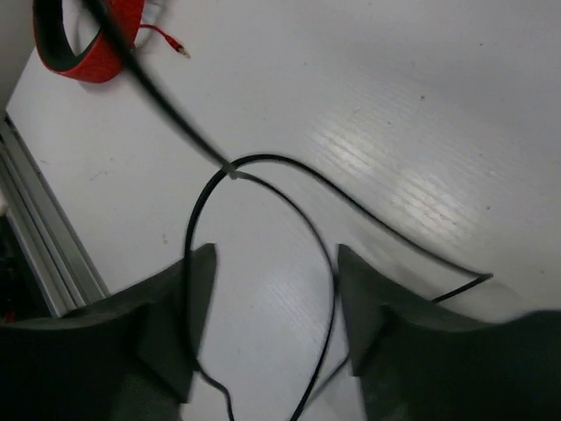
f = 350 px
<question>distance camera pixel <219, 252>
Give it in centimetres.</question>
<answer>25.7</answer>
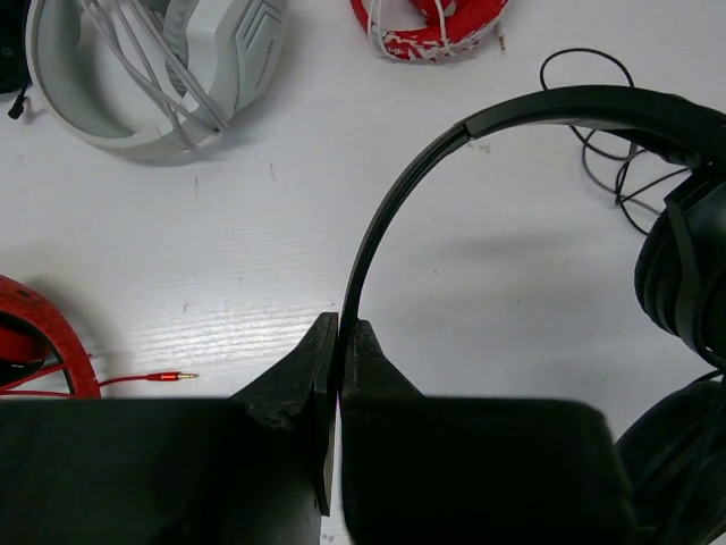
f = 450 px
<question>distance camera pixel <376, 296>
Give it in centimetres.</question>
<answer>36.3</answer>
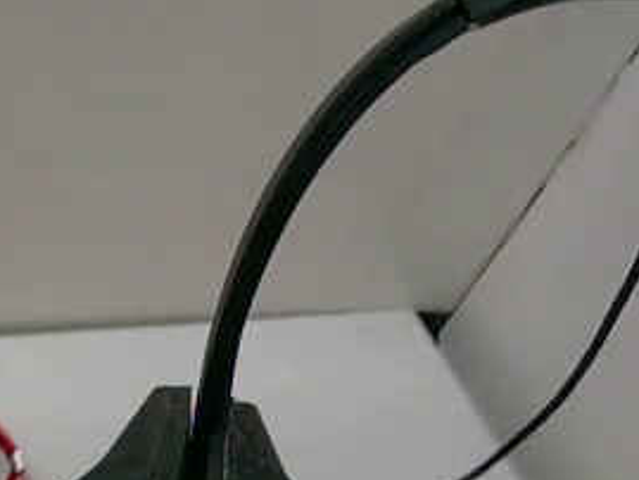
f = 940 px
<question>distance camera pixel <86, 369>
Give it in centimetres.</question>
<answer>81.7</answer>
